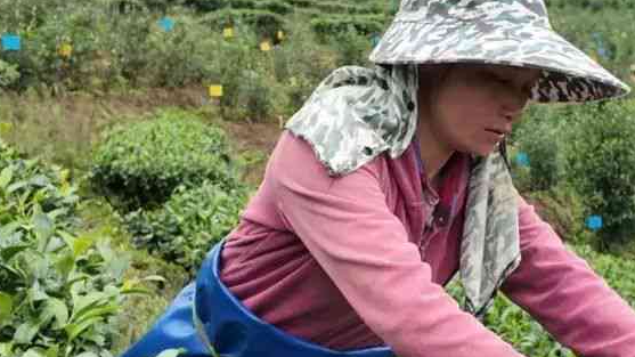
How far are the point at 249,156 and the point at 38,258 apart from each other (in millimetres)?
4887

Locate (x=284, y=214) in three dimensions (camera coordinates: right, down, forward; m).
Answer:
(-0.05, 0.06, 1.37)

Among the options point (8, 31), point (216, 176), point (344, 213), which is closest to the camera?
point (344, 213)

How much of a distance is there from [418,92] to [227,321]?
20.4 inches

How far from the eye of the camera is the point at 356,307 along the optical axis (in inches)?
48.5

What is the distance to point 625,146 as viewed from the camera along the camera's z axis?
267 inches

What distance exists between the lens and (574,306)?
1566mm

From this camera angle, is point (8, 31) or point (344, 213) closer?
point (344, 213)

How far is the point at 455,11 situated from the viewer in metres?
1.42

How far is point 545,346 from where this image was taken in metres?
2.53

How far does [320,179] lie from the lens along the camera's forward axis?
4.23ft

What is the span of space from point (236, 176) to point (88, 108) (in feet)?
6.84

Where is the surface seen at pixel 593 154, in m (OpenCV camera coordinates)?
(2.36, -0.21, 6.92)

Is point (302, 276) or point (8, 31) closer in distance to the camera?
point (302, 276)

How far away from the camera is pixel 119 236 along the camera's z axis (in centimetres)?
464

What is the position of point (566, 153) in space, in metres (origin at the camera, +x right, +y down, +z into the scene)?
(2.29, -0.24, 7.49)

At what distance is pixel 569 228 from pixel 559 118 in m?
1.87

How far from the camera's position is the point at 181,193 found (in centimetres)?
513

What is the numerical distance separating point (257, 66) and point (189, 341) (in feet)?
25.1

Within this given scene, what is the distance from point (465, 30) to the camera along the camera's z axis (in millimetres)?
1363

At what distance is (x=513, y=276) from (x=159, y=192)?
4.02 m

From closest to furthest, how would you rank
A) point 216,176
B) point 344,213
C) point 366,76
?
point 344,213
point 366,76
point 216,176

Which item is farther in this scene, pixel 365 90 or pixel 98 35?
pixel 98 35
